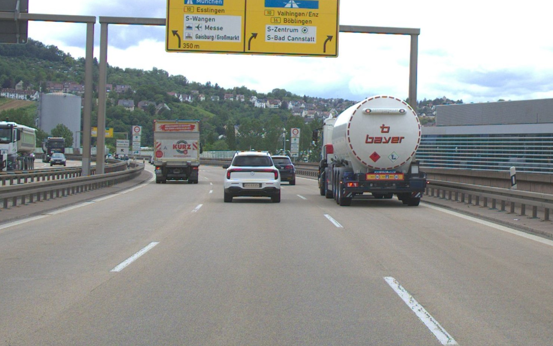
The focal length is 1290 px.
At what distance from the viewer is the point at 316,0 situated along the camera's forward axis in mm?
59717

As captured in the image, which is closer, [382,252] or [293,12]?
[382,252]

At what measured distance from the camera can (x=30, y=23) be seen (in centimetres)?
5977

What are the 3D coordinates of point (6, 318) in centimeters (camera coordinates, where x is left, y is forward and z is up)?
(255, 1217, -137)

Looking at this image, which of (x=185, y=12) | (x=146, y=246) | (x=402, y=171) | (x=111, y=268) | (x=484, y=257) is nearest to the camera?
(x=111, y=268)

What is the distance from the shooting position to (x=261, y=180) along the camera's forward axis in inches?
1614

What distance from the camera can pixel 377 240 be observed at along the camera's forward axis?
23983 millimetres

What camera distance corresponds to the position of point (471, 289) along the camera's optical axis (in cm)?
1514

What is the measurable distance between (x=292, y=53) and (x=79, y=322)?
48.4 meters

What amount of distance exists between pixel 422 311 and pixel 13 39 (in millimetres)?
49670

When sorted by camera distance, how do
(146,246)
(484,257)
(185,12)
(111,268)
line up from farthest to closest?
(185,12)
(146,246)
(484,257)
(111,268)

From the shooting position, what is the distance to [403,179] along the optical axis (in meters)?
37.6

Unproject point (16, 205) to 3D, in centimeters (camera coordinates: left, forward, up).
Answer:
(686, 3408, -85)

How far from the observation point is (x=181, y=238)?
23.9 meters

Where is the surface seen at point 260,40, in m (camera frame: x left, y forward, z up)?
(0.74, 59.64, 6.09)

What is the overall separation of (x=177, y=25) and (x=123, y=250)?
39095 millimetres

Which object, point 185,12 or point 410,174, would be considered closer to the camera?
point 410,174

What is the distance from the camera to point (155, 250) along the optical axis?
68.3 feet

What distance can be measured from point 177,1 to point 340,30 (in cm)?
809

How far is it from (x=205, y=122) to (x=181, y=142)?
5.62 feet

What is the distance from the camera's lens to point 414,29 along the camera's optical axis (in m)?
60.0

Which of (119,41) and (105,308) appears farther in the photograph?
(119,41)

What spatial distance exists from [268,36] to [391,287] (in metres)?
45.1
